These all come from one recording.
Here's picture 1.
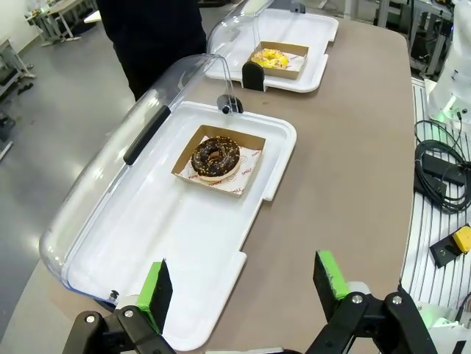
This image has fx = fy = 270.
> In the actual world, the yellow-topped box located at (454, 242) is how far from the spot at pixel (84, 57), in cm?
401.3
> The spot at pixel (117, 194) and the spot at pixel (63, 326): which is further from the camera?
spot at pixel (63, 326)
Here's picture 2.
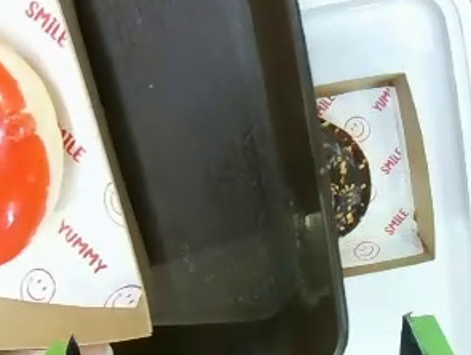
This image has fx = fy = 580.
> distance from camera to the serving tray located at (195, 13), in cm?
19.4
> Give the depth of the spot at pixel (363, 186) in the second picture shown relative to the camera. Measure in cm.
37.0
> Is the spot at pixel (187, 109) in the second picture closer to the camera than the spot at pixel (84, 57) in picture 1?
Yep
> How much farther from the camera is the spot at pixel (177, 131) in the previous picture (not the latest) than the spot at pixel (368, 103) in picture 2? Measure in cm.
20.0
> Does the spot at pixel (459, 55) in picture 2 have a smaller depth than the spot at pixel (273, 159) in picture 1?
Yep
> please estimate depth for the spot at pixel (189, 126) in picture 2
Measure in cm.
20.7
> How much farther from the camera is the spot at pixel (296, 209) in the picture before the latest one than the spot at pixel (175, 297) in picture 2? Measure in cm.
22.0
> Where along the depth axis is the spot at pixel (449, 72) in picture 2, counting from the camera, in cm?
35.3
